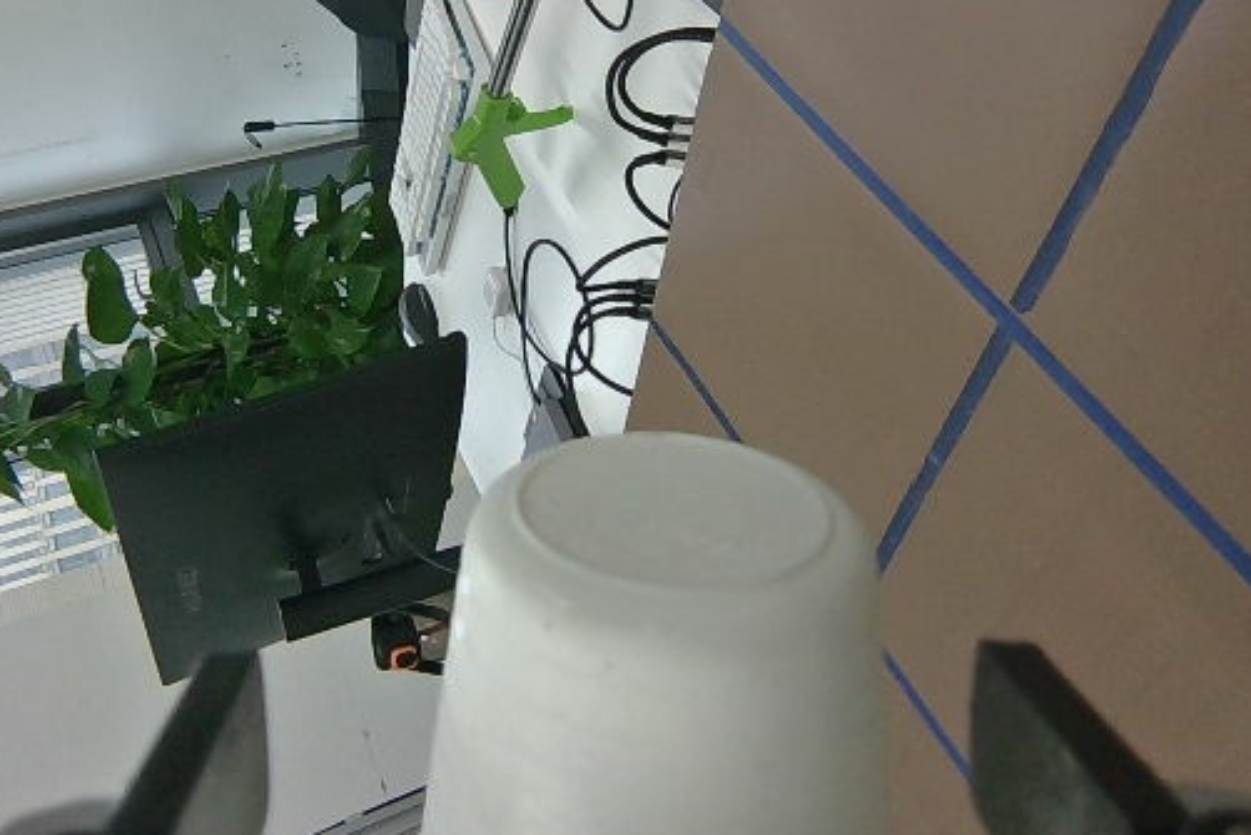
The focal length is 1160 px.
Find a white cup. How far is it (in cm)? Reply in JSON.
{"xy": [661, 679], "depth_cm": 13.5}
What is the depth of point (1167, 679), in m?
0.456
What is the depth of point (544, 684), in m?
0.143
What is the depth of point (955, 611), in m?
0.568
